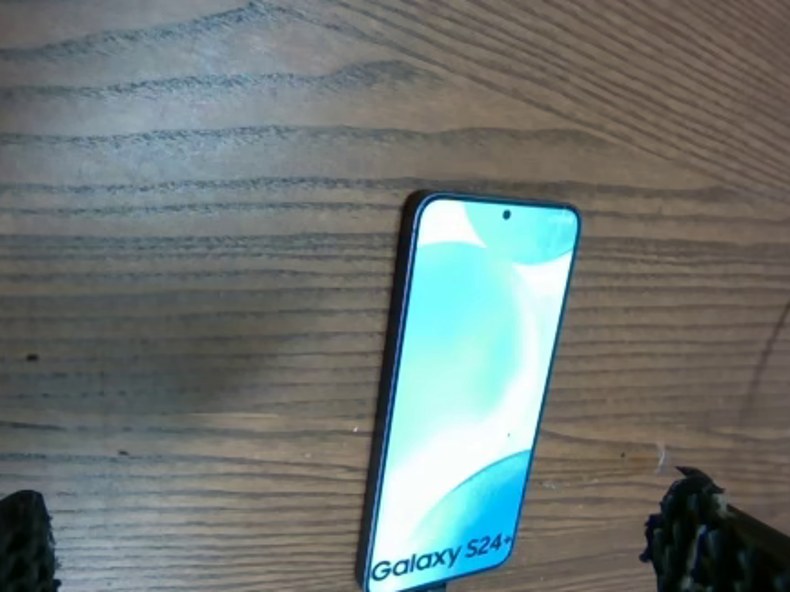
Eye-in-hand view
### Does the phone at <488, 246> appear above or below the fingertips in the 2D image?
Above.

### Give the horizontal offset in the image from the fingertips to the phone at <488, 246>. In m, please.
Right: 0.053 m.

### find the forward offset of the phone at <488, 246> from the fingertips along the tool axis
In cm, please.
Approximately 12.4 cm.

